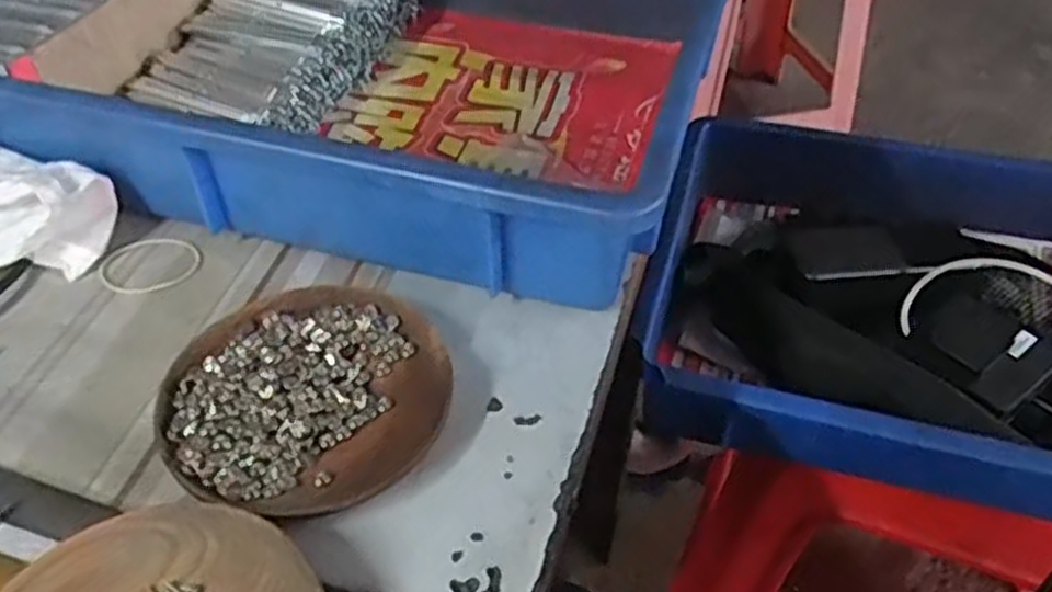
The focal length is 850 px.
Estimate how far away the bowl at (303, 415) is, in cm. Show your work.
Opposite edges: (156, 400), (450, 400)
True size ≈ 12.3 cm
Size in the image = 450 - 156 = 294 px
Depth = focal length * true size / size in the image = 850 * 12.3 / 294 = 35.6 cm
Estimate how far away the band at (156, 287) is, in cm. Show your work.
Opposite edges: (97, 277), (201, 251)
True size ≈ 5.4 cm
Size in the image = sqrt((201 - 97)^2 + (277 - 251)^2) = 107 px
Depth = focal length * true size / size in the image = 850 * 5.4 / 107 = 42.9 cm
